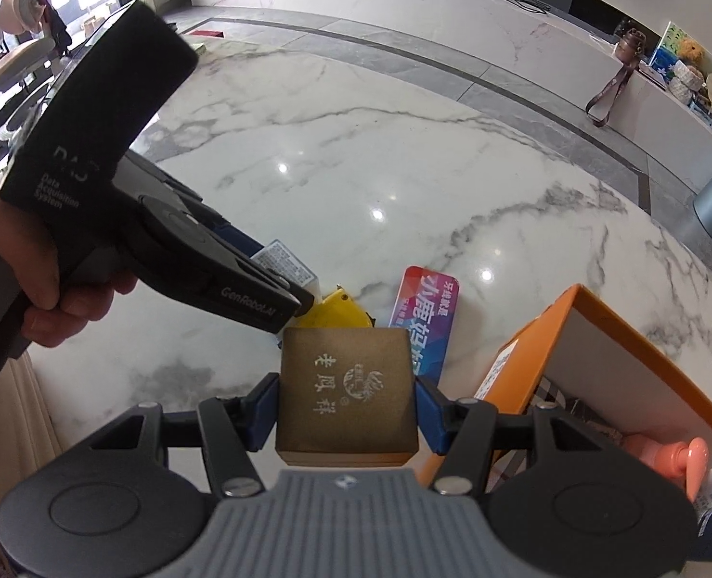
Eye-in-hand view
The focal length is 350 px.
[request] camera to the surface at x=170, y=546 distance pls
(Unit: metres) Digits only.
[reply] 0.038
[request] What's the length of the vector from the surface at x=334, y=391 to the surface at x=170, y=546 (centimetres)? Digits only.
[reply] 8.9
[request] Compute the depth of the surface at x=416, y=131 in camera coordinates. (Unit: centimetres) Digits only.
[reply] 38.4
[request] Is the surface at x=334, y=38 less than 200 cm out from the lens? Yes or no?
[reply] yes
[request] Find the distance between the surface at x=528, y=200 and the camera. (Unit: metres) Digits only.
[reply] 0.342
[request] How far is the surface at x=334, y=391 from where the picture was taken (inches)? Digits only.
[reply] 4.9
